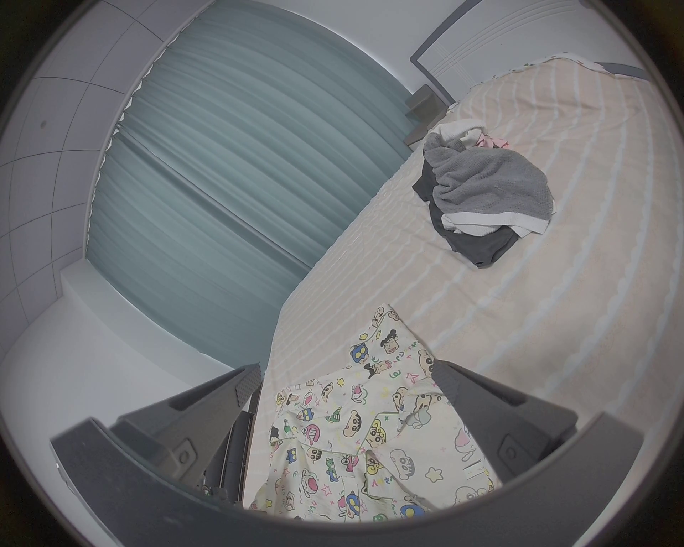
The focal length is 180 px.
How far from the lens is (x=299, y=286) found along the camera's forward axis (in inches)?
50.63

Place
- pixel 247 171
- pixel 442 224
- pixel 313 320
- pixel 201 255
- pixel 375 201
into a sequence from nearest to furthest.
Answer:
pixel 442 224
pixel 313 320
pixel 375 201
pixel 247 171
pixel 201 255

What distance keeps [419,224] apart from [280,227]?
1.144 metres

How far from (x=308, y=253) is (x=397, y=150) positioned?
1125mm

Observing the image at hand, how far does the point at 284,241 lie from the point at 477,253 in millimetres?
1366

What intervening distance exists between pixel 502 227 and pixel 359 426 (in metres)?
0.440

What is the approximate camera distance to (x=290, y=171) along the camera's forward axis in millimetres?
1228

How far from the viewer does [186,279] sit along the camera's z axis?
1.420 metres

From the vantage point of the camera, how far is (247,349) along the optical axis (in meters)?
1.859

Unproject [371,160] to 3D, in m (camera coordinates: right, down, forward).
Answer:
(0.228, -0.876, 1.278)

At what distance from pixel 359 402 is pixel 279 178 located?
1.417 metres

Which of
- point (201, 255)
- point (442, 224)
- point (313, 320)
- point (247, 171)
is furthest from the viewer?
point (201, 255)

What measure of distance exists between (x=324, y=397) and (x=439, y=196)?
55.0 cm

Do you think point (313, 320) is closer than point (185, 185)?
Yes

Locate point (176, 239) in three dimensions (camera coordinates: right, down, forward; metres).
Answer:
(-1.447, -0.296, 1.264)

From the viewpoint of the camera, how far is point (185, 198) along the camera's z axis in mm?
1151

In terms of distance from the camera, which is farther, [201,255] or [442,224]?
[201,255]

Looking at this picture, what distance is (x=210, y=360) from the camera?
1785 mm

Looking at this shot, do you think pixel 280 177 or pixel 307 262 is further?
pixel 307 262

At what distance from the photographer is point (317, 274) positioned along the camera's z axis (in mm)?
1100

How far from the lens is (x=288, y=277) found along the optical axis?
155.5 cm

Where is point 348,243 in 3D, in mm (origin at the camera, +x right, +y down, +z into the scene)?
(34, -158, 968)

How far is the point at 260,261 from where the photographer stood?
146.3 cm
